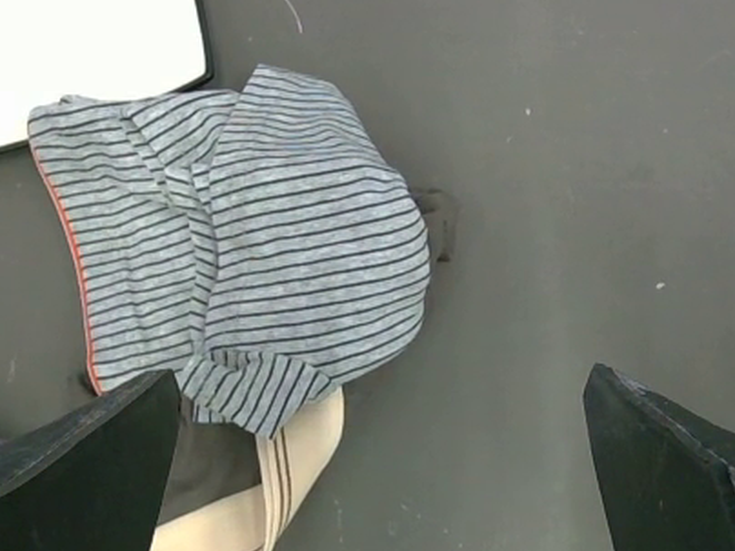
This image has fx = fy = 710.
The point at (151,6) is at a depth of 36.6cm.
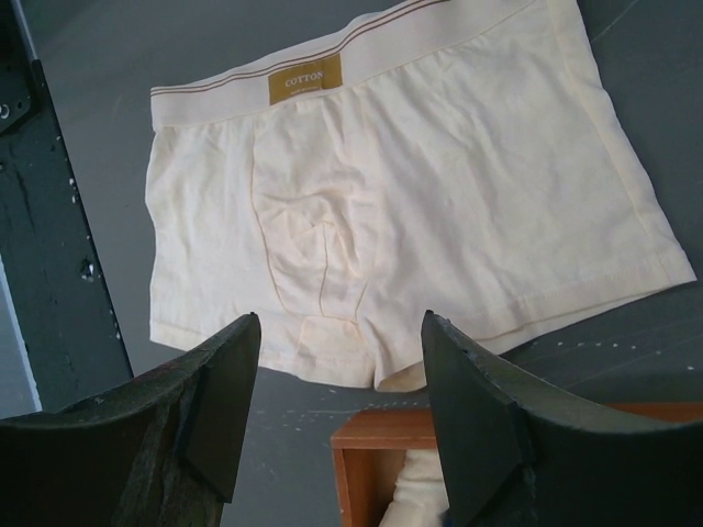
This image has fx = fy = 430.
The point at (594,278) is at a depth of 23.9cm.
